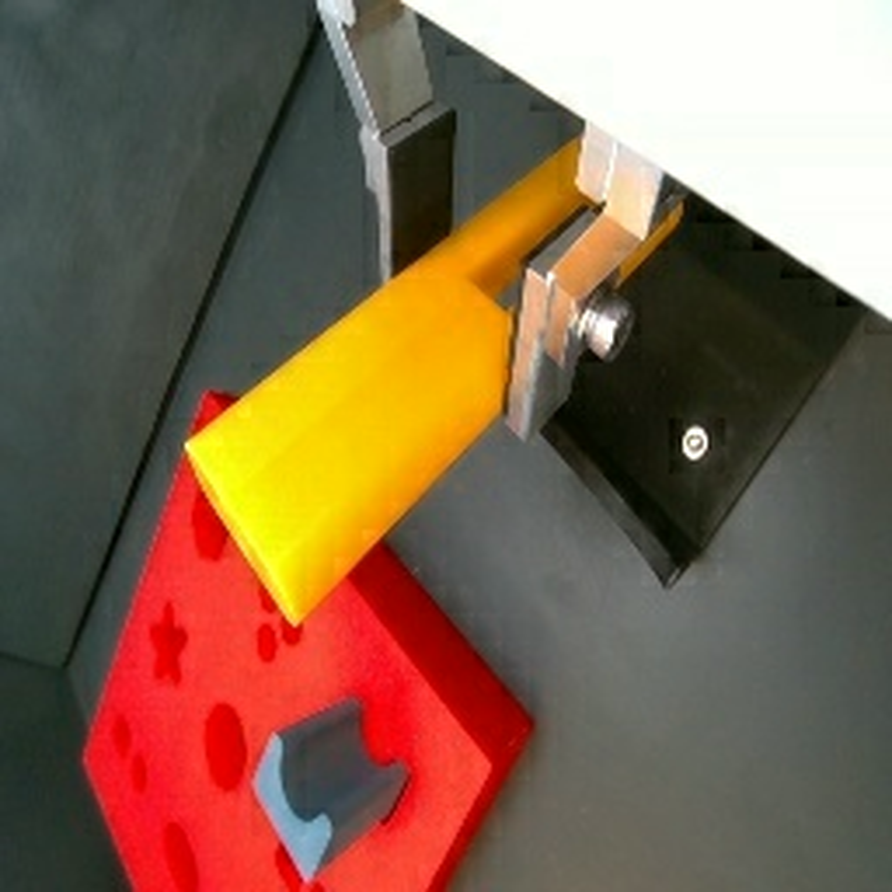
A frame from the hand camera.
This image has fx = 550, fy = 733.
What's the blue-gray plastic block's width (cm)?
4.8
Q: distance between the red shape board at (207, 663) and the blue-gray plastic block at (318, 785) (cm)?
12.4
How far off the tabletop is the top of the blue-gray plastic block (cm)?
10.0
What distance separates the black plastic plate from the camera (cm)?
22.1
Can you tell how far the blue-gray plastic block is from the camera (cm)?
22.5
